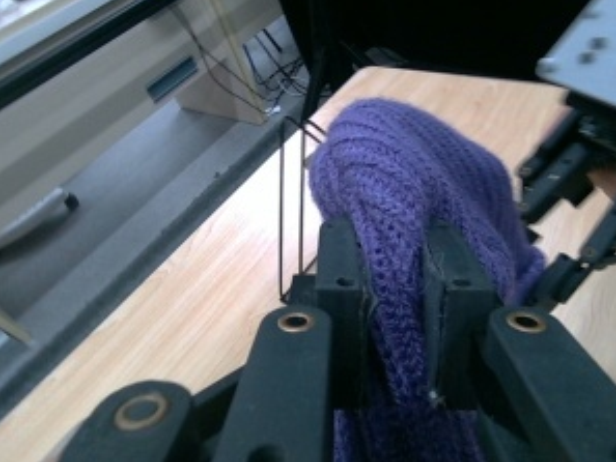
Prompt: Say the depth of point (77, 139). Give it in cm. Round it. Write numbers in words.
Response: One hundred thirty-eight centimetres

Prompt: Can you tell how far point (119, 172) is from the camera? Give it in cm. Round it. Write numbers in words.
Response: One hundred ninety-four centimetres

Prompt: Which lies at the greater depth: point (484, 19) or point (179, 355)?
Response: Point (484, 19)

